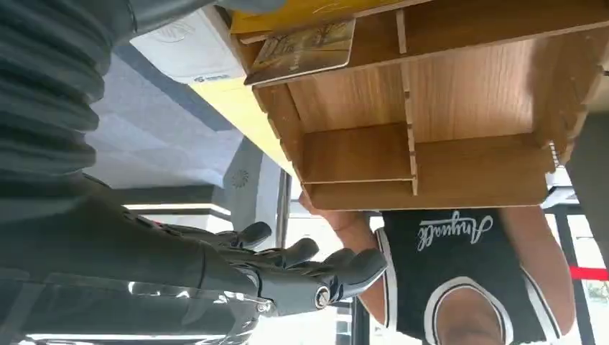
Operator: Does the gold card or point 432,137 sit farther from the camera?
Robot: point 432,137
